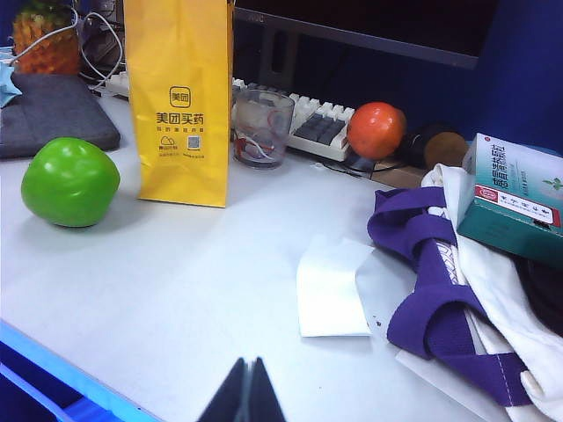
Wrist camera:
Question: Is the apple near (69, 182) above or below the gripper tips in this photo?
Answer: above

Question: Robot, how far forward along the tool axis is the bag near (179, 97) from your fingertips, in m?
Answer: 0.317 m

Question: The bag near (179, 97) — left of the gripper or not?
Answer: yep

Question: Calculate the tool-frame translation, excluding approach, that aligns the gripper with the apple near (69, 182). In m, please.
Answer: left by 0.180 m and down by 0.077 m

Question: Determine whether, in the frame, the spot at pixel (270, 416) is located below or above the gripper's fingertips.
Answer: below

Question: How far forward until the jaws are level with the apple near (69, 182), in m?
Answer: 0.237 m

